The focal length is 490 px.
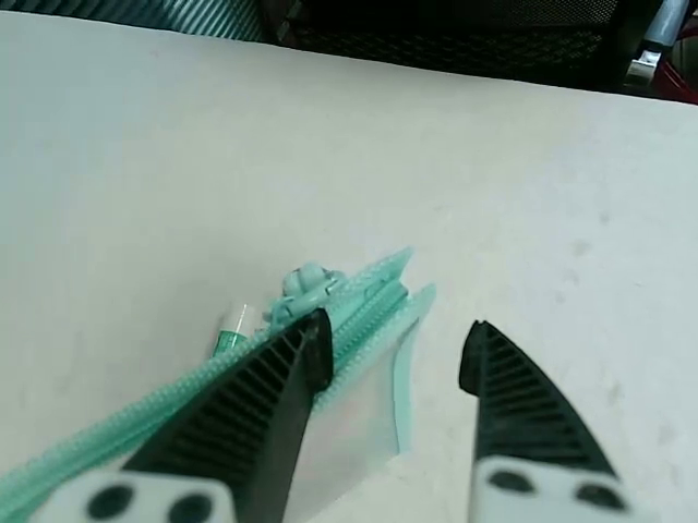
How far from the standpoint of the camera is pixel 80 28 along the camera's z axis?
34.4cm

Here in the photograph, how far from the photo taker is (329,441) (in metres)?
0.27

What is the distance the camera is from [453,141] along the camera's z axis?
309 millimetres

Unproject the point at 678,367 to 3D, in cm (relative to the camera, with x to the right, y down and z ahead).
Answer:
(17.4, 5.8, 26.9)

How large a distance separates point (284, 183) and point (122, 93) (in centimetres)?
13.0

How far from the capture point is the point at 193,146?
0.32 meters

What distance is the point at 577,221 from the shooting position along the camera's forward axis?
0.29 metres

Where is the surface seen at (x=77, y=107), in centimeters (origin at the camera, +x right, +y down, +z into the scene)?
(-18.8, -10.3, 32.9)

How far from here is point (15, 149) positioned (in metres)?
0.32

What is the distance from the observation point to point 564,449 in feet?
0.28

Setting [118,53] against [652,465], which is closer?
[652,465]

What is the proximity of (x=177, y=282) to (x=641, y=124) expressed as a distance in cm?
30.0

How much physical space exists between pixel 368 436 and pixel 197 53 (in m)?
0.27

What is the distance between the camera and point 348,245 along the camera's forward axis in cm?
29.6

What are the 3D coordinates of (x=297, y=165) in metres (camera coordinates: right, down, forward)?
(-0.040, -0.061, 0.311)

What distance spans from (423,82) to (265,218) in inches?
5.33

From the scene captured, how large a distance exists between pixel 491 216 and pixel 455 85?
0.300 feet

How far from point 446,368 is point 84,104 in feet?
0.95

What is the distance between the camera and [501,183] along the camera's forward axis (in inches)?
11.82
